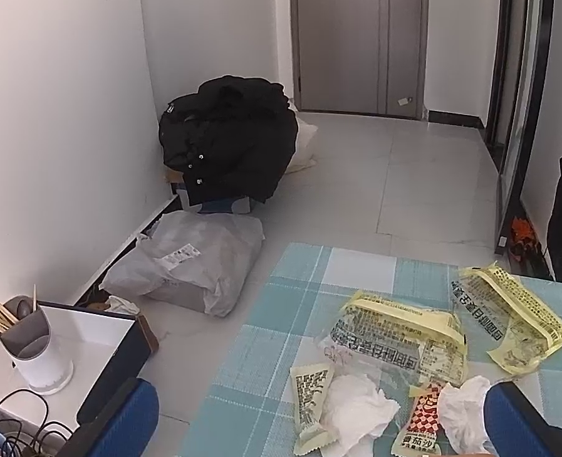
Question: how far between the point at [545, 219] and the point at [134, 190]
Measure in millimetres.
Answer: about 1265 mm

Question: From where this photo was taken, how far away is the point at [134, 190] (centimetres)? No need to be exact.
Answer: about 116 cm

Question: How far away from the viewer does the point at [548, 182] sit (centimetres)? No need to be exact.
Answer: about 95 cm

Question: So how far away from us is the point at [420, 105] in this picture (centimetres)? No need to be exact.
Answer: about 230 cm

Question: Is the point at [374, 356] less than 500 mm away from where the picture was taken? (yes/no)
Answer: yes

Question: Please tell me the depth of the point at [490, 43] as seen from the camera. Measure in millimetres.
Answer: about 1829 mm

